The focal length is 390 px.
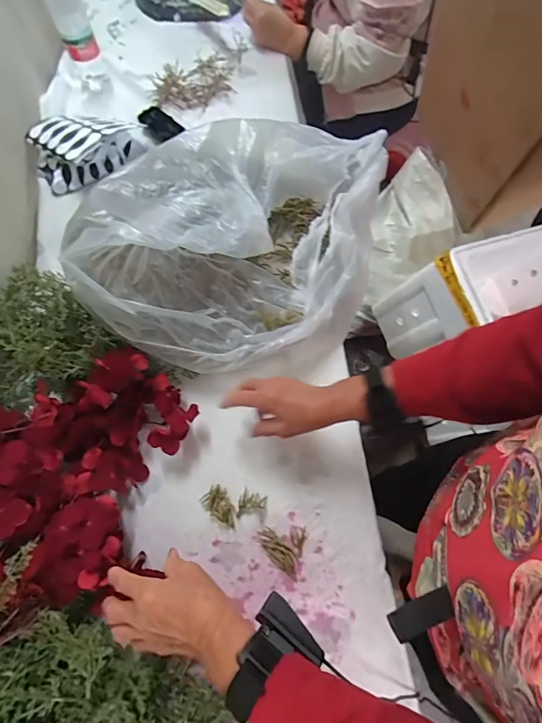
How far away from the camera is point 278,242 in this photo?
704 millimetres

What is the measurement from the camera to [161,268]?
0.56m

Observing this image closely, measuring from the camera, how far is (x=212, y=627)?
1.130 ft

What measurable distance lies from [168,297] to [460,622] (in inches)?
19.55

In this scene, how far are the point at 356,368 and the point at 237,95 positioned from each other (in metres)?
0.77

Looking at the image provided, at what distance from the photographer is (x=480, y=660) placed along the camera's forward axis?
29.6 centimetres

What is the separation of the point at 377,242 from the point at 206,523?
0.83m

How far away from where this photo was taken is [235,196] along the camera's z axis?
59.5 cm

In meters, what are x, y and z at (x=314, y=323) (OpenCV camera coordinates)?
(0.062, -0.054, 0.554)

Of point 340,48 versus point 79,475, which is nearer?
point 79,475

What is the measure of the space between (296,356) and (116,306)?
27.2cm

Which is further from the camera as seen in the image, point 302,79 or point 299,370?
point 302,79

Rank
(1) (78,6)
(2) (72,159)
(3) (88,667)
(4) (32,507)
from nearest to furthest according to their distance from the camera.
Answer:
(3) (88,667)
(4) (32,507)
(2) (72,159)
(1) (78,6)

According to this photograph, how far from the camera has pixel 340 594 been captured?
496 mm

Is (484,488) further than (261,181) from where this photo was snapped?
No

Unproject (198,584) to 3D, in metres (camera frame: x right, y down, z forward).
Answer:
(-0.069, 0.214, 0.375)

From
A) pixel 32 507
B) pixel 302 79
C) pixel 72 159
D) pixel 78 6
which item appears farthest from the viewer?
pixel 302 79

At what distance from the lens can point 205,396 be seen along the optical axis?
593 mm

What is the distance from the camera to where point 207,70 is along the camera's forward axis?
845 millimetres

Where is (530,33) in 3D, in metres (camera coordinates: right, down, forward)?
(0.193, -0.244, 0.288)

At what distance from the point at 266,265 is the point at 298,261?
5.7 centimetres

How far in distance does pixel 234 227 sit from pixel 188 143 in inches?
7.12

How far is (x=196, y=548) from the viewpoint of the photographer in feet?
1.71
